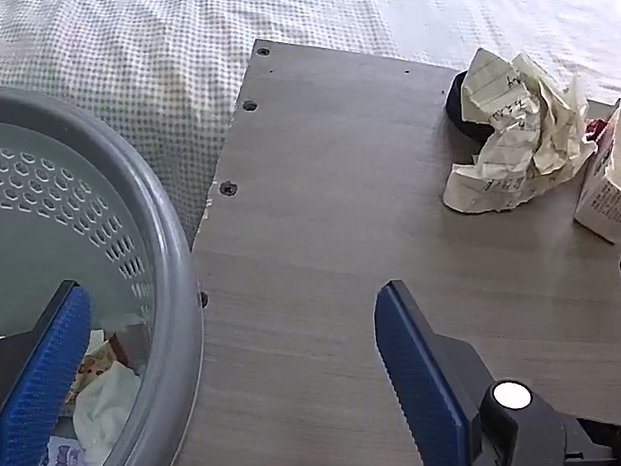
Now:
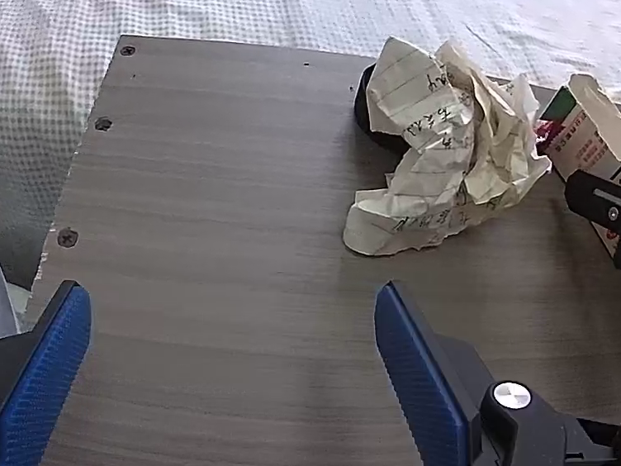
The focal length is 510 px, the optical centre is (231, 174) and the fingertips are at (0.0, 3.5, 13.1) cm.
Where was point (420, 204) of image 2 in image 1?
[503, 170]
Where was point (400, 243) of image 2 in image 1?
[486, 202]
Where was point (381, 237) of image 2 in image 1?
[472, 196]
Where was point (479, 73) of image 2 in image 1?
[543, 79]
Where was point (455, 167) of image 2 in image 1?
[527, 145]
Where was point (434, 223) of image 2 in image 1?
[512, 188]
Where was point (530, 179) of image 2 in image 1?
[582, 156]
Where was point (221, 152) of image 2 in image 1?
[347, 131]
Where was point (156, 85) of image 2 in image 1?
[290, 79]
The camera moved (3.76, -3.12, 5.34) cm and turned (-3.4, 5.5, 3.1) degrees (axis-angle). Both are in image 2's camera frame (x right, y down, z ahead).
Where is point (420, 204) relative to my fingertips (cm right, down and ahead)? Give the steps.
In image 1: (503, 170)
Lens distortion: large, but it has little effect on this depth
Corrected for the turn = (503, 170) rotated by (3.4, -5.5, -3.1) degrees = (442, 128)
Disparity in y = 128 − 204 = -76 px
Pixels from centre = 128 − 174 = -46 px
Depth = (focal length × move down − pixels from centre × move ahead) / disparity = (510 × (-3.12) − (-46) × 5.34) / (-76) = (-1591.2 − (-245.64)) / (-76) = -1345.56 / (-76) = 17.7 cm
Right of the camera ≈ 6.9 cm
Down from the camera ≈ 1.1 cm
Offset = (right, down, depth) − fingertips = (6.9, 1.1, 17.7) − (0.0, 3.5, 13.1) = (6.9, -2.4, 4.6) cm
Between the fingers? no
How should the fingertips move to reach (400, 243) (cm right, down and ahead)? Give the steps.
In image 1: (486, 202)
Lens distortion: large, but it has little effect on this depth
Corrected for the turn = (486, 202) rotated by (3.4, -5.5, -3.1) degrees = (428, 159)
Disparity in y = 159 − 243 = -84 px
Pixels from centre = 159 − 174 = -15 px
Depth = (focal length × move down − pixels from centre × move ahead) / disparity = (510 × (-3.12) − (-15) × 5.34) / (-84) = (-1591.2 − (-80.1)) / (-84) = -1511.1 / (-84) = 18.0 cm
Right of the camera ≈ 6.3 cm
Down from the camera ≈ 2.6 cm
Offset = (right, down, depth) − fingertips = (6.3, 2.6, 18.0) − (0.0, 3.5, 13.1) = (6.3, -0.9, 4.9) cm
Between the fingers? no
